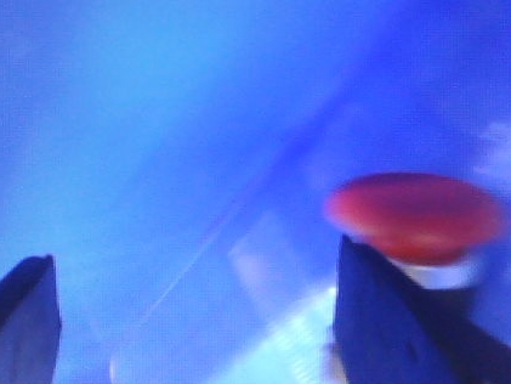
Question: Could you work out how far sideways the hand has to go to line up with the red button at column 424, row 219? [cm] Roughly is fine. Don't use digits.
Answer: right five centimetres

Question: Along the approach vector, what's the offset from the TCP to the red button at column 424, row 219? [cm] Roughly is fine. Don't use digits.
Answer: two centimetres

